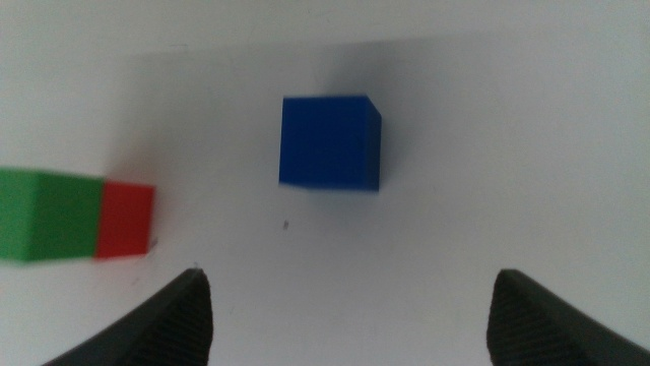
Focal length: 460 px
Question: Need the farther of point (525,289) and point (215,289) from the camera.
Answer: point (215,289)

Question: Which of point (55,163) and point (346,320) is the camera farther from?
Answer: point (55,163)

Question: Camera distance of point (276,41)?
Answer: 0.326 m

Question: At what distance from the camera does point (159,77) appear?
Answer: 0.348 m

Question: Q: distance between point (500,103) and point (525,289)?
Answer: 0.201 m

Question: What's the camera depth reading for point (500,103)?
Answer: 0.280 m

